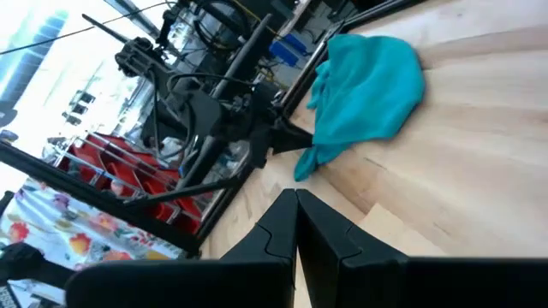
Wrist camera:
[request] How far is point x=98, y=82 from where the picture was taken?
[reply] 3.31 metres
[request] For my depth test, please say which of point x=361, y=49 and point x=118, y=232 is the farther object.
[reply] point x=118, y=232
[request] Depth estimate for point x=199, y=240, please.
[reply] 0.79 metres
